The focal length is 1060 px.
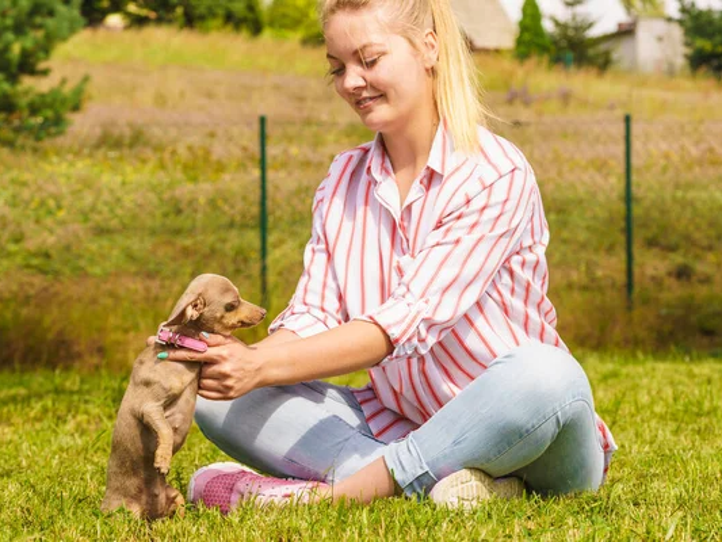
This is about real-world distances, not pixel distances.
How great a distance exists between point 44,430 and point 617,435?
104 inches

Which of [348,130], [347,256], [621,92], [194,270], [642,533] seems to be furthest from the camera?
[621,92]

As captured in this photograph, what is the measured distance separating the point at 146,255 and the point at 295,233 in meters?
1.37

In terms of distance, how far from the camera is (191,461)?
4.16 m

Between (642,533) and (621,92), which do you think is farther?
(621,92)

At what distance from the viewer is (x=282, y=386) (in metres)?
3.33

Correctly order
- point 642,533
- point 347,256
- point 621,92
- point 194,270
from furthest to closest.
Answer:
point 621,92 → point 194,270 → point 347,256 → point 642,533

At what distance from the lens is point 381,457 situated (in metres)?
3.12

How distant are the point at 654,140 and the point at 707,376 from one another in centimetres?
793

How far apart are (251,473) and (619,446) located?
70.1 inches

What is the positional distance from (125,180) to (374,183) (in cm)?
779

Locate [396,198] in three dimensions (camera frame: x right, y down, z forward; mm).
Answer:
(108, -223, 3258)

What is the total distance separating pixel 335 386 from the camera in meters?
3.50

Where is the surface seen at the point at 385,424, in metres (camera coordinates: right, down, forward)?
(0.08, 0.49, 3.41)

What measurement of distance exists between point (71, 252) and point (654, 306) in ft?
16.6

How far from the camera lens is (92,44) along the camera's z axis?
2496cm

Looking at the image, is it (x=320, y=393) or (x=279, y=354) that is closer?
(x=279, y=354)

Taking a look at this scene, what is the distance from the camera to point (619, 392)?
19.1 ft

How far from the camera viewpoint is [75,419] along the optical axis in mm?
5240

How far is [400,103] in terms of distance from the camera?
3.19m

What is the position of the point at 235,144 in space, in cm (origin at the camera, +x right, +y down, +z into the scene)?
(-161, -162, 1355)

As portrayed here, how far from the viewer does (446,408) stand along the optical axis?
3.02 metres
